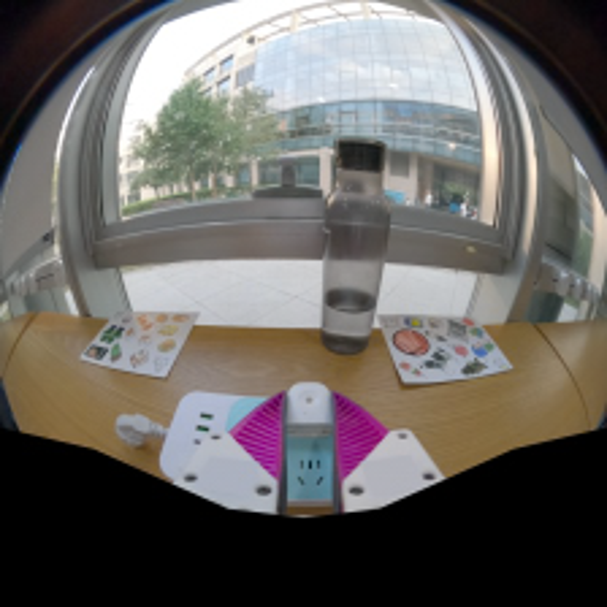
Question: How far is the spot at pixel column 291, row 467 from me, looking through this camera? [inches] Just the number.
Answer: 5.8

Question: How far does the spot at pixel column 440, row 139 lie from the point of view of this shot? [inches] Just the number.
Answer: 12.2

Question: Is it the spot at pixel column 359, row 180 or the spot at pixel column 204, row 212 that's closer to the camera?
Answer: spot at pixel column 359, row 180

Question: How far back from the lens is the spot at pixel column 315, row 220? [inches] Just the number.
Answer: 13.8

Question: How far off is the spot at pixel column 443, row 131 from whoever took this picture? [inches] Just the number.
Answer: 11.8

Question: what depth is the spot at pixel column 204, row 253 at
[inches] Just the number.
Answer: 15.3

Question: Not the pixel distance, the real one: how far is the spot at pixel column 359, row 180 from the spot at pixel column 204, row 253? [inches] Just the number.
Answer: 11.6

